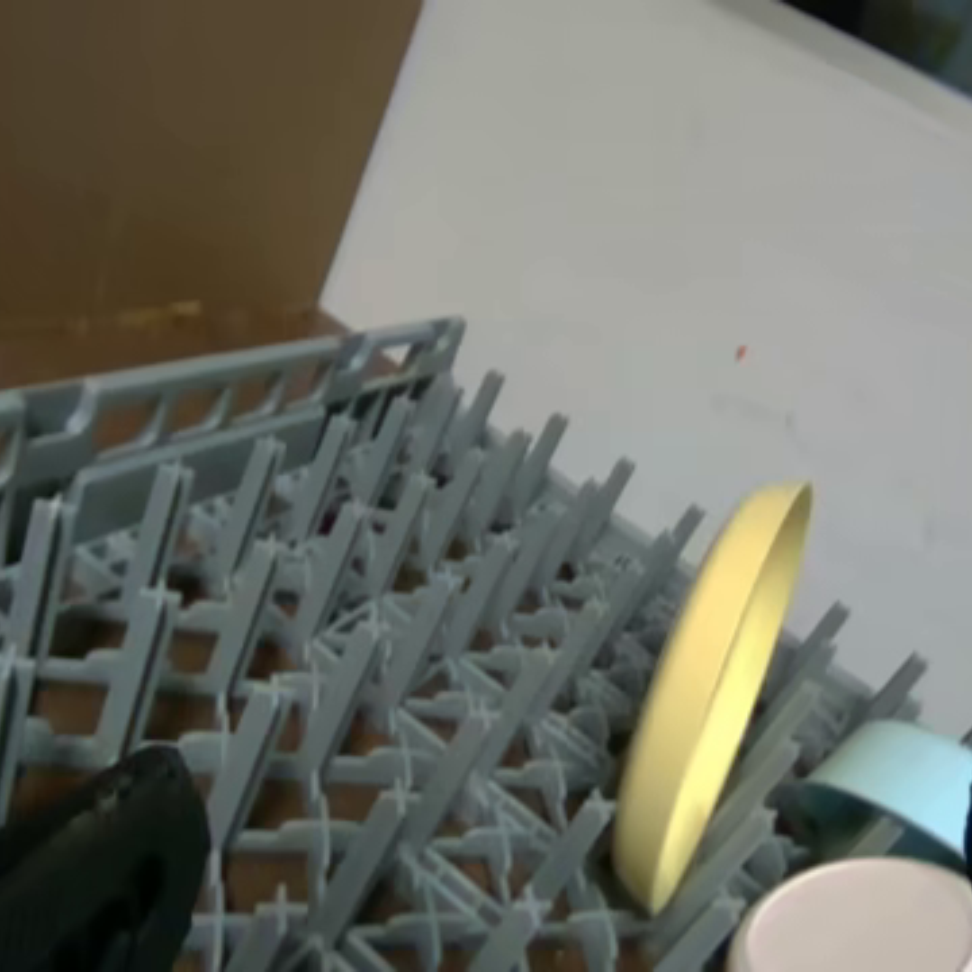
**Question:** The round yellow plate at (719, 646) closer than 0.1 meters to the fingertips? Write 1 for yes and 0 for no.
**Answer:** 0

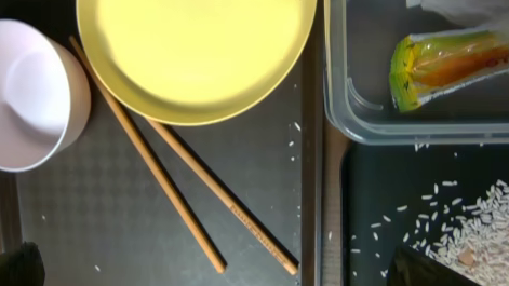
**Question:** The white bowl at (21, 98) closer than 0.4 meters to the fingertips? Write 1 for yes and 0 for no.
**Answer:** 1

